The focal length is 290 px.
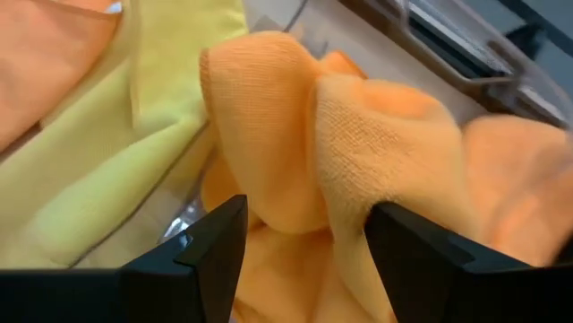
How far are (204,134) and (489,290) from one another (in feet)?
0.46

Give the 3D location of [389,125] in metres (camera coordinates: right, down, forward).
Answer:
(0.042, -0.014, 0.117)

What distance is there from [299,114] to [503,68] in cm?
20.8

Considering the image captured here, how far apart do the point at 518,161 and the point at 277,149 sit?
0.21 meters

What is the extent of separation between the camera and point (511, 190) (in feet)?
0.75

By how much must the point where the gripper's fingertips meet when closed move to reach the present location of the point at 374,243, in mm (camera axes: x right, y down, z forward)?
(19, 9, -13)

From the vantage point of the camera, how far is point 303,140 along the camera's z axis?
155 millimetres

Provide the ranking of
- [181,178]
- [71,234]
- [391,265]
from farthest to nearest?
1. [181,178]
2. [71,234]
3. [391,265]

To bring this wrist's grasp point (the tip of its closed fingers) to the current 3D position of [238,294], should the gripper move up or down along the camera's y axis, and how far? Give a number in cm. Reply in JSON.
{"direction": "down", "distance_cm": 5.9}

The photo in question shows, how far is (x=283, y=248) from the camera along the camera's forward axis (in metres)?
0.17

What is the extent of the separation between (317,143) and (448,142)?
0.182 feet

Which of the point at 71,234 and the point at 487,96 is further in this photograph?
the point at 487,96

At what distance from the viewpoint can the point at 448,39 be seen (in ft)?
0.82

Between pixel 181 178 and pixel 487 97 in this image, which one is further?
pixel 487 97

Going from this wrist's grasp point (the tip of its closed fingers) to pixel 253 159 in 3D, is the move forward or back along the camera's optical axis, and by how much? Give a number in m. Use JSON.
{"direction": "forward", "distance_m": 0.044}

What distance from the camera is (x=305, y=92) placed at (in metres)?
0.15

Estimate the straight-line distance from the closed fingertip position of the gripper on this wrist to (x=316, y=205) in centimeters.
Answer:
4.9

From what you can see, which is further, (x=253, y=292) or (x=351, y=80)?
(x=253, y=292)

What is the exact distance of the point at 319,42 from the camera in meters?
0.26

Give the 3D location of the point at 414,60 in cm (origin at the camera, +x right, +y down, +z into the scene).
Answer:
(11.7, -8.9, 26.1)

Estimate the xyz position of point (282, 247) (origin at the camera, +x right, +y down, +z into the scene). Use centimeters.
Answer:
(-0.1, 5.2, 17.2)

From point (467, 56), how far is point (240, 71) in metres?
0.21

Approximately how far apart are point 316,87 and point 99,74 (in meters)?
0.18

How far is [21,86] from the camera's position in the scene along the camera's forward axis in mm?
212

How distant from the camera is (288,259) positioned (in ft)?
0.56

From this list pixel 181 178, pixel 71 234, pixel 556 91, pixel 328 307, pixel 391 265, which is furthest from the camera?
pixel 556 91

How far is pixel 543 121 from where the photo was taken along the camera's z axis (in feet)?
0.81
